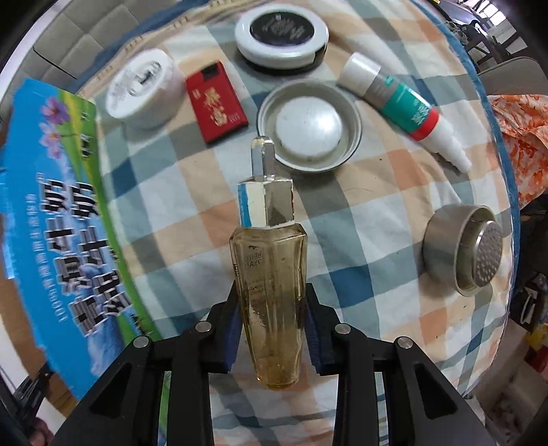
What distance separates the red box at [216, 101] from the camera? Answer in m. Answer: 0.113 meters
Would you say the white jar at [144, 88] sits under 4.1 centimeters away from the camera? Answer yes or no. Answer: no
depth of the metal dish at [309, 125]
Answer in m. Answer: 0.115 meters
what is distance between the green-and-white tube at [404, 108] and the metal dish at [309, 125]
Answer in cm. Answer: 7.1 centimeters
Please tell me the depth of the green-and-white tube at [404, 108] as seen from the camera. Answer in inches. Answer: 4.1 inches
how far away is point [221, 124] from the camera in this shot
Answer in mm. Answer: 115 millimeters
